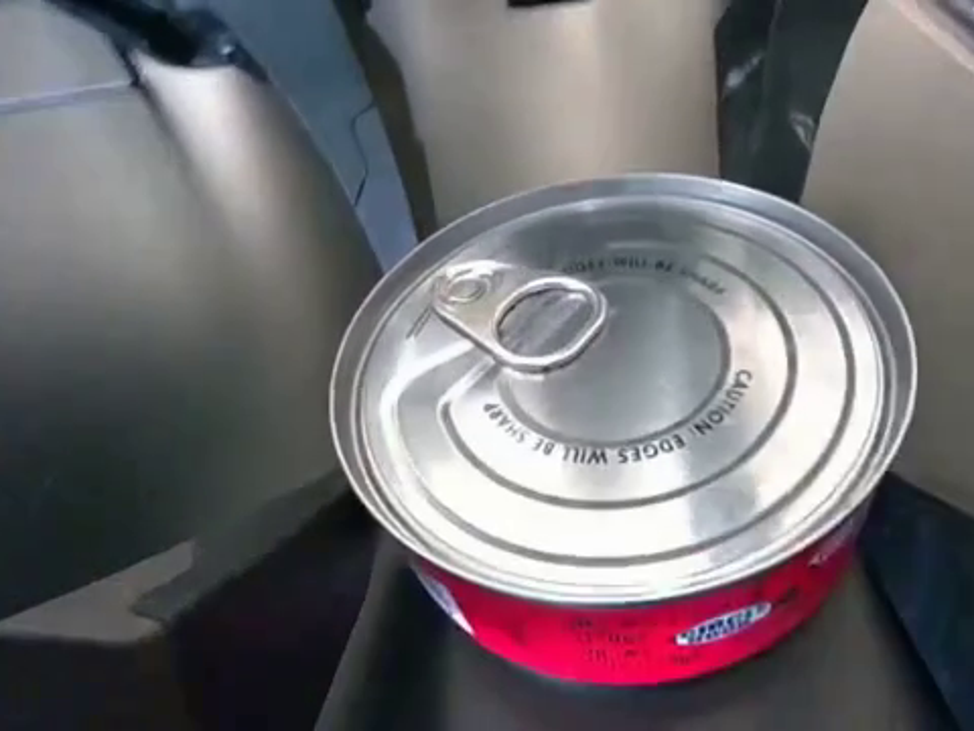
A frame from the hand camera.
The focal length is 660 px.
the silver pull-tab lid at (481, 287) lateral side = Left.
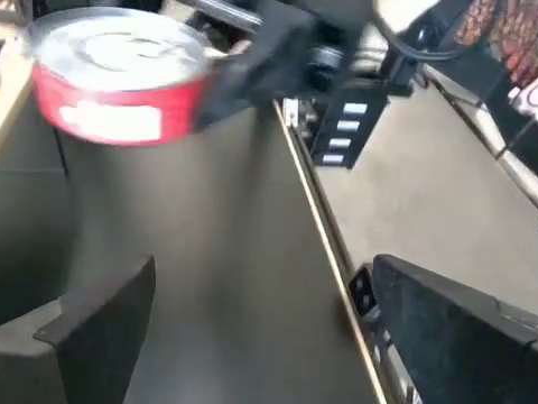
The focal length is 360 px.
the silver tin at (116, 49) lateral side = Left.
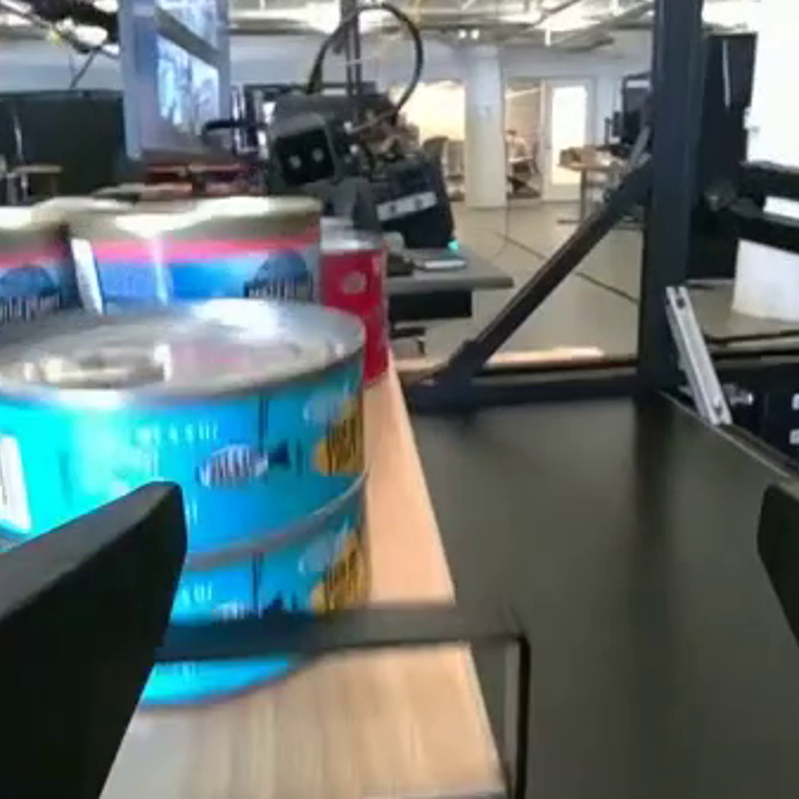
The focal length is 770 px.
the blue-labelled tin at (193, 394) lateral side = Left.
